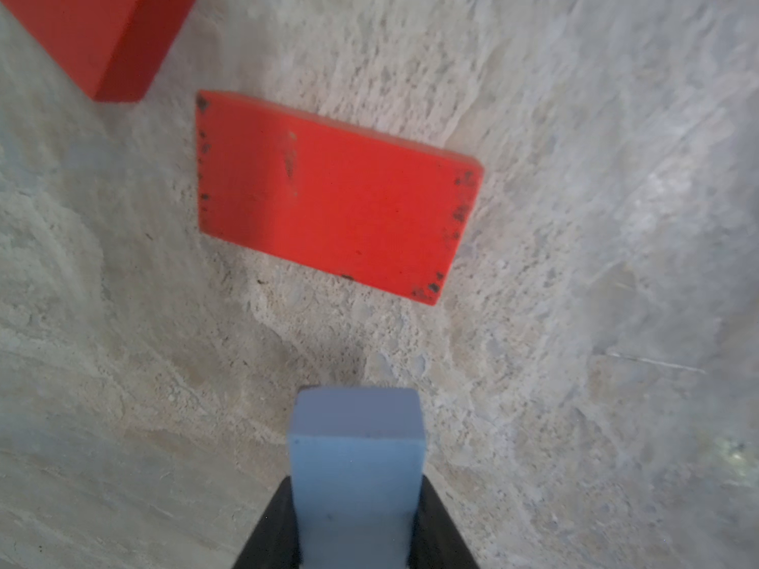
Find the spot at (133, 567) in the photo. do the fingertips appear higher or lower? higher
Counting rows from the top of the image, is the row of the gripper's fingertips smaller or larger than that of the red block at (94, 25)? larger
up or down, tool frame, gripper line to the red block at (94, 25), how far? up by 0.102 meters
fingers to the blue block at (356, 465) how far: 0.032 meters
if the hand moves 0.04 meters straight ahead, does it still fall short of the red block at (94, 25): no
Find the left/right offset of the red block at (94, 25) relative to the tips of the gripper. left by 0.051 meters
